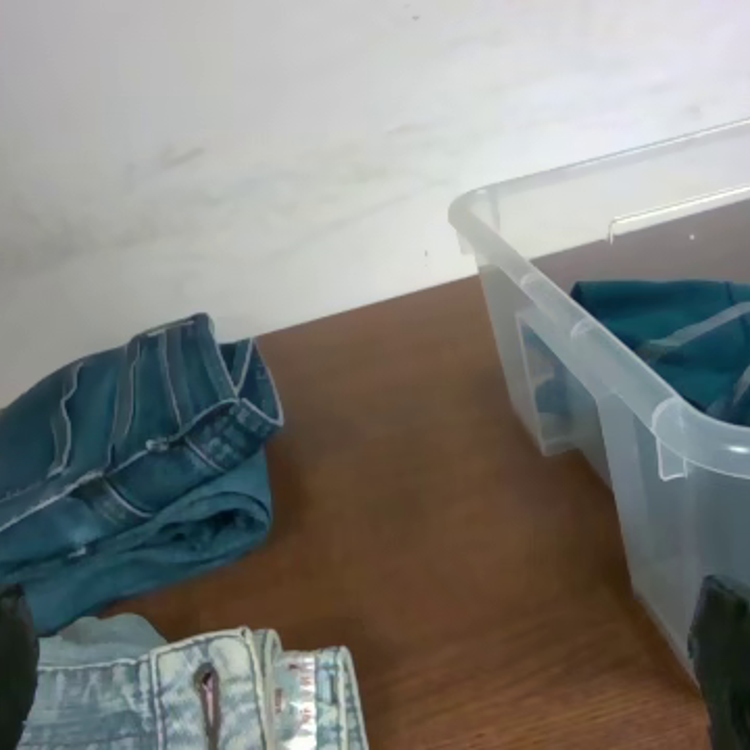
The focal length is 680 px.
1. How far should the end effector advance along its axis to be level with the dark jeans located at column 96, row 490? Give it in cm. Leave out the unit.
22.4
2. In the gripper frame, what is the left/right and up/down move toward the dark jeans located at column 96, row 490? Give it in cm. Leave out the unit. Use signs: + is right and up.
[-14.4, -14.0]
